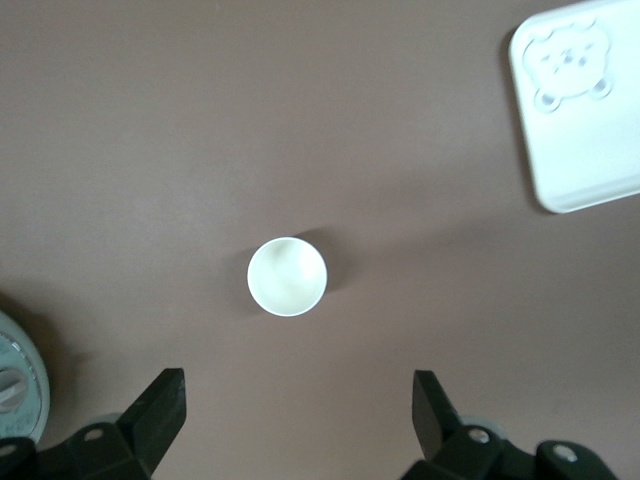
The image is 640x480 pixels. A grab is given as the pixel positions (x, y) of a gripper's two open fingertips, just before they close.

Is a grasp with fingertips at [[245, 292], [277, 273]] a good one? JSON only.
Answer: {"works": true}

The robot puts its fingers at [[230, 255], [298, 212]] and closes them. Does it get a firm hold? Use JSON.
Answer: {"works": false, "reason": "misses"}

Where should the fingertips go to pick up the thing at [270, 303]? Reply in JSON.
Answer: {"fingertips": [[250, 259], [329, 280]]}

